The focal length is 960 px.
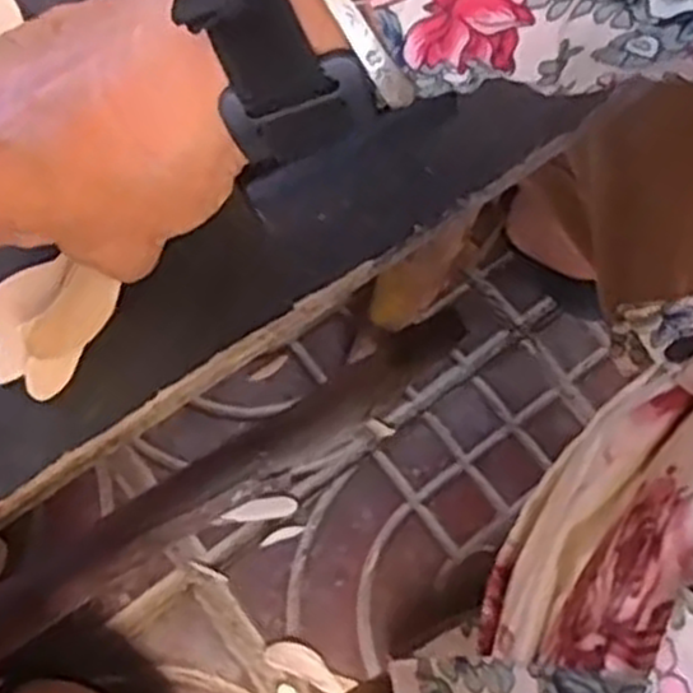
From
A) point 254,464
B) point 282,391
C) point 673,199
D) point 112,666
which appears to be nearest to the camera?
point 673,199

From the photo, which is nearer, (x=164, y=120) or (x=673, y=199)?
(x=164, y=120)

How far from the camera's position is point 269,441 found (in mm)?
608

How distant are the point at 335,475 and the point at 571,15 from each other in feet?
1.84

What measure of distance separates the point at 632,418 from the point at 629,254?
14.2 centimetres

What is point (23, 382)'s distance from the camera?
31.3 centimetres

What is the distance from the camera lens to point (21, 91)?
248mm

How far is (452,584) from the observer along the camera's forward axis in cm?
73.2

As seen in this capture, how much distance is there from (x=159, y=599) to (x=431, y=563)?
0.655 feet

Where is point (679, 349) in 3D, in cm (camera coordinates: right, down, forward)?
(12.5, 0.1, 36.7)

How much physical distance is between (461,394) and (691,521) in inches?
20.48

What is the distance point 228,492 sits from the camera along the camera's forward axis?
0.60 meters

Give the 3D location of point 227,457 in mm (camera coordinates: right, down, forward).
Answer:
(-74, 68, 603)

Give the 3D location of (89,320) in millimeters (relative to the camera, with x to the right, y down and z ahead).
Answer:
(-85, -9, 319)

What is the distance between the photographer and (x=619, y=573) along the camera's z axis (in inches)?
11.25

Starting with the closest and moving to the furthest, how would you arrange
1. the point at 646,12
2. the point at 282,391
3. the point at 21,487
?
the point at 646,12
the point at 21,487
the point at 282,391

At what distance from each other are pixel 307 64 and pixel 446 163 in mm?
141

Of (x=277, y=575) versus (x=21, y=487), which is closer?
(x=21, y=487)

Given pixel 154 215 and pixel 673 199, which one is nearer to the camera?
pixel 154 215

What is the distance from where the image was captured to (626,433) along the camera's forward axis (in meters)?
0.34

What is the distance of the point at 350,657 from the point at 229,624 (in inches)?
3.52

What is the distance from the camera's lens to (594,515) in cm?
33.4

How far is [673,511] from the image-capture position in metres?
0.27
